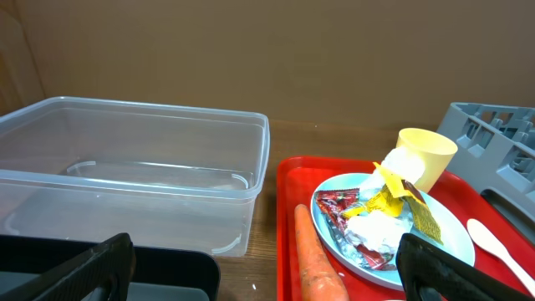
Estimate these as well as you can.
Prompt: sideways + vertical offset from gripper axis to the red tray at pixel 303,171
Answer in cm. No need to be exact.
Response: It's 6 centimetres right and 15 centimetres down.

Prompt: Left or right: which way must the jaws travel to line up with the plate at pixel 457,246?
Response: I'm going with right.

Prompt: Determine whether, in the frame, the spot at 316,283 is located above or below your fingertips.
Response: In the frame, the spot at 316,283 is below the fingertips.

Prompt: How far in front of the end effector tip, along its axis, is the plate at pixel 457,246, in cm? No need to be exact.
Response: About 16 centimetres, forward only.

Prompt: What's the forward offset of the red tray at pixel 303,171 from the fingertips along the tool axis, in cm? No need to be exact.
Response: 31 centimetres along the approach axis.

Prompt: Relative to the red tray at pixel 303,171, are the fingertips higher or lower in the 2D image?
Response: The fingertips are lower in the 2D image.

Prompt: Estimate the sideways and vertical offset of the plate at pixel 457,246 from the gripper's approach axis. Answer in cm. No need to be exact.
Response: You'd move 22 centimetres right and 16 centimetres down.

